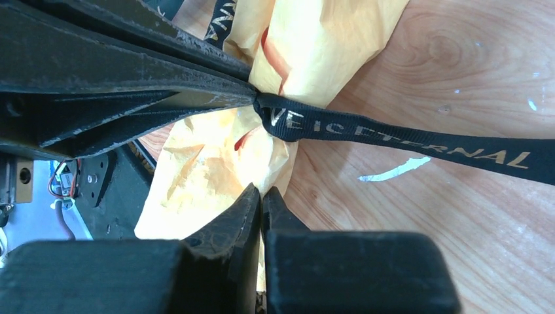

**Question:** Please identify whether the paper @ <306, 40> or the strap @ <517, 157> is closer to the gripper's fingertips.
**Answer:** The paper

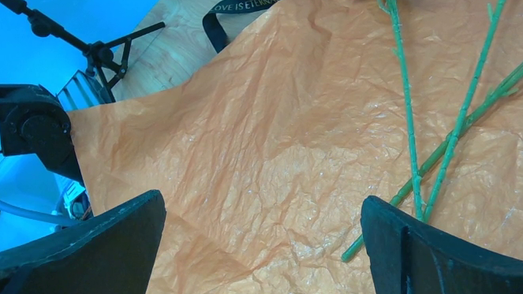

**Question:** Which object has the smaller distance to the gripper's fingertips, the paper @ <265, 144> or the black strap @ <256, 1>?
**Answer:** The paper

